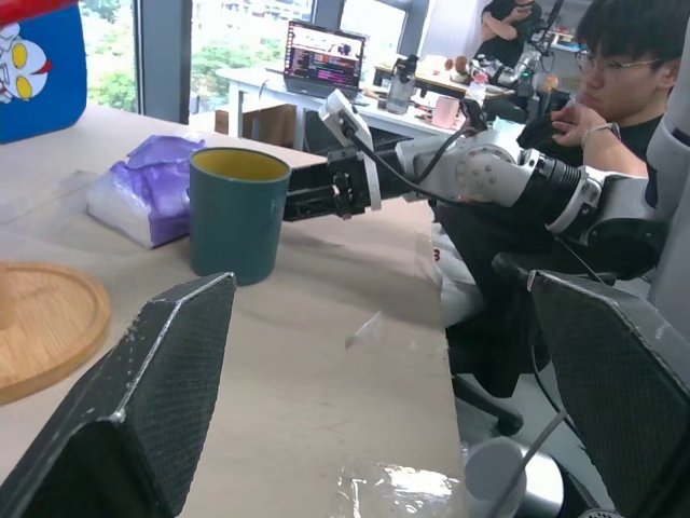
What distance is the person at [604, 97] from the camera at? 0.824 m
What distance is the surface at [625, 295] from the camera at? 0.078 m
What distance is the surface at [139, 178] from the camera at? 0.377 m
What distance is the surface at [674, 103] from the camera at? 0.289 m
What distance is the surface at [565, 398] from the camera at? 0.084 m
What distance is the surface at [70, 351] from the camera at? 0.235 m
